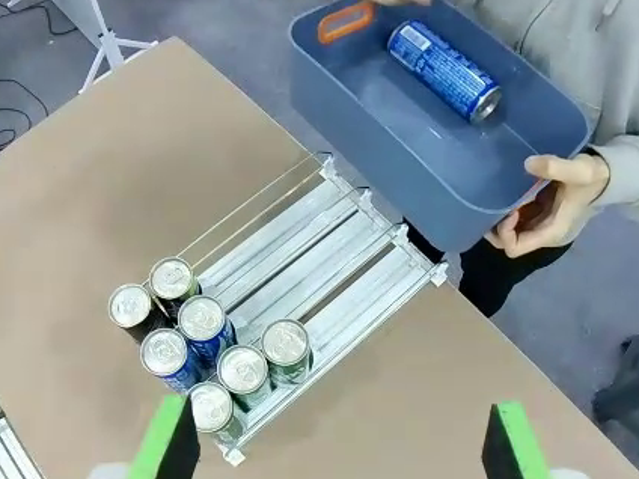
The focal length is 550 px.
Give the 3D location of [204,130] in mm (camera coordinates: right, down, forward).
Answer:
(-186, -177, 852)

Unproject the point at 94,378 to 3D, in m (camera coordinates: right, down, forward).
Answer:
(-0.305, 0.185, 0.671)

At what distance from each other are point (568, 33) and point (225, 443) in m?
0.612

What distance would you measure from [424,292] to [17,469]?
699 mm

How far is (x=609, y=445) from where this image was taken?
0.636m

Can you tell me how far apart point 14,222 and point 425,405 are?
68.0 centimetres

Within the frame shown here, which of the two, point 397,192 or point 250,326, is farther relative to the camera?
point 250,326

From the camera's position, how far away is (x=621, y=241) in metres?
1.791

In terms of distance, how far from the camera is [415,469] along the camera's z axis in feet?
2.059

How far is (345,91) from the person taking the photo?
501 mm

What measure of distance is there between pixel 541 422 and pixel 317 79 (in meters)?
0.517

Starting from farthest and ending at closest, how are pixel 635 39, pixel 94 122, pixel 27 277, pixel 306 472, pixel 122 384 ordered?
pixel 94 122 → pixel 27 277 → pixel 122 384 → pixel 306 472 → pixel 635 39

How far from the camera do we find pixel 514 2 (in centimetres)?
53.3

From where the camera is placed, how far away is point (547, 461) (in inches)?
24.76

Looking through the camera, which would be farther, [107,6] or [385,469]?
[107,6]

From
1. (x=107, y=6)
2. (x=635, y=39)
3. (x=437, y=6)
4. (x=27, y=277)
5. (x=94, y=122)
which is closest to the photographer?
(x=635, y=39)

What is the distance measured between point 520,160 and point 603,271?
4.641 ft

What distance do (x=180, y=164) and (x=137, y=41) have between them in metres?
1.616

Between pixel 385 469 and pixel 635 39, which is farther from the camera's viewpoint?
pixel 385 469

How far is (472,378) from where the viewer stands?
0.679 metres

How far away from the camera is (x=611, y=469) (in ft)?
2.037

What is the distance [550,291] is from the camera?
1.701 metres

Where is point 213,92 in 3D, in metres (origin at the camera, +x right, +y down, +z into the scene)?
(-0.181, -0.250, 0.889)
